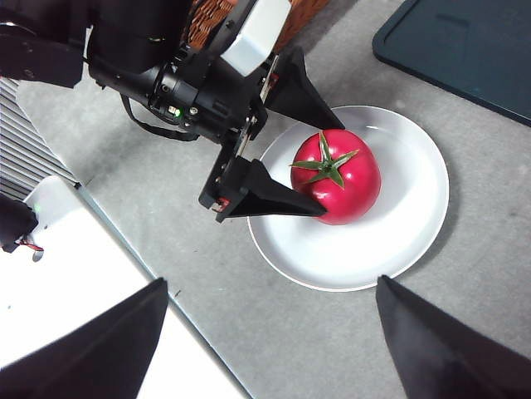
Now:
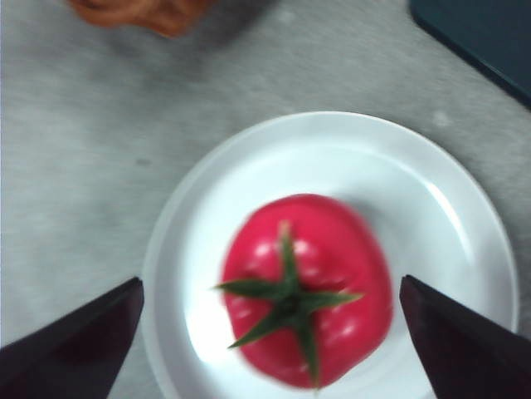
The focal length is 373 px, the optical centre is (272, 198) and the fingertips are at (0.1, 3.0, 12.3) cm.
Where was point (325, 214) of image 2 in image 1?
[342, 133]
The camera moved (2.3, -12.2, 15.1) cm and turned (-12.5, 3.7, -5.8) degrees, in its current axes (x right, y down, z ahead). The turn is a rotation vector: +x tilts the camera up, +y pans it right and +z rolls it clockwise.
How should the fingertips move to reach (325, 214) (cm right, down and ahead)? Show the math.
Same point in image 1: (342, 133)
Lens distortion: small
Without the rotation = (342, 133) rotated by (12.5, -3.7, 5.8) degrees = (332, 53)
Disparity in y = 53 − 214 = -161 px
Pixels from centre = 53 − 198 = -145 px
Depth = (focal length × move down − pixels from centre × move ahead) / disparity = (373 × (-12.2) − (-145) × 15.1) / (-161) = (-4550.6 − (-2189.5)) / (-161) = -2361.1 / (-161) = 14.7 cm
Right of the camera = (x − centre x) × depth / focal length = (325 − 272) × 14.7 / 373 = 2.1 cm
Down from the camera = (y − centre y) × depth / focal length = (214 − 198) × 14.7 / 373 = 0.6 cm
From the fingertips = (right, down, depth) − fingertips = (2.1, 0.6, 14.7) − (0.1, 3.0, 12.3) = (2.0, -2.4, 2.4) cm
Would the fingertips close on that exact spot? no
